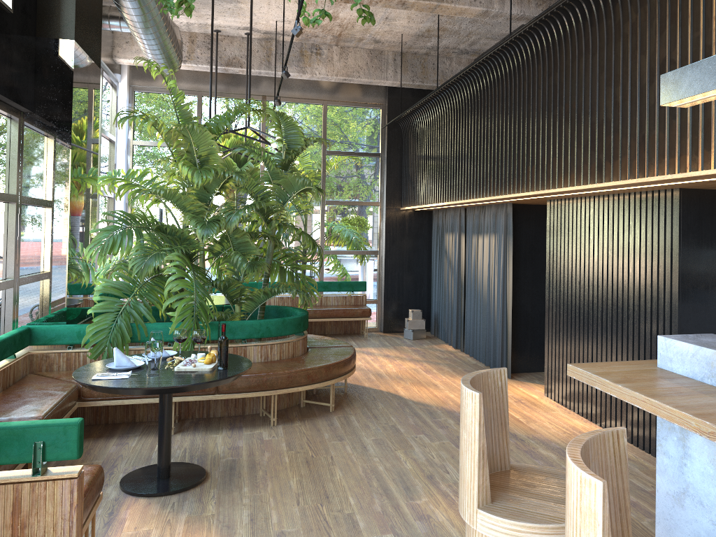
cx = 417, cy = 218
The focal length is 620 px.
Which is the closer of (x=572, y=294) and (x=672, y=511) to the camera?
(x=672, y=511)

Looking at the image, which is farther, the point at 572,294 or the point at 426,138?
the point at 426,138

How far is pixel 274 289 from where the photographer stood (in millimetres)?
6129

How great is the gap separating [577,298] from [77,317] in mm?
4609

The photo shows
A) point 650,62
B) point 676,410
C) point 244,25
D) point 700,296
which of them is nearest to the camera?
point 676,410

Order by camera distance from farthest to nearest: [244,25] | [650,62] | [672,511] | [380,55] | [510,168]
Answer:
[380,55], [244,25], [510,168], [650,62], [672,511]

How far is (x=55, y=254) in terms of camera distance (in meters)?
5.28

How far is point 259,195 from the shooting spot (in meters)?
6.33

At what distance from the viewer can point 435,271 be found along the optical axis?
999 cm

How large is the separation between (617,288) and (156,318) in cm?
461

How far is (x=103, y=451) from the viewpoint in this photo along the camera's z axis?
463 cm

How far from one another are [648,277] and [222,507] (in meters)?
3.40

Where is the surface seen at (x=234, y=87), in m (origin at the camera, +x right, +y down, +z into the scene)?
(-2.85, -2.05, 9.69)

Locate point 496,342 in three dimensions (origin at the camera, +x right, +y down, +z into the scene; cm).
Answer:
(96, 149, 744)

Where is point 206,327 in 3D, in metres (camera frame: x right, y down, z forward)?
(-1.86, 0.96, 5.49)

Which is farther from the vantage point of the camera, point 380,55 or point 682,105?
point 380,55

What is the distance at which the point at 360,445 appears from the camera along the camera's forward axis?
4.84 metres

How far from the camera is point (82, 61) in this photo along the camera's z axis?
560cm

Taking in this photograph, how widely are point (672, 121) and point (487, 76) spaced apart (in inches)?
121

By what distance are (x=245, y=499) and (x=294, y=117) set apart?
7100 mm

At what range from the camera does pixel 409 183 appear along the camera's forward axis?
32.3 feet

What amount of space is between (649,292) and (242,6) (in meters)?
5.91

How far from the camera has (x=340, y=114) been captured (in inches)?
403
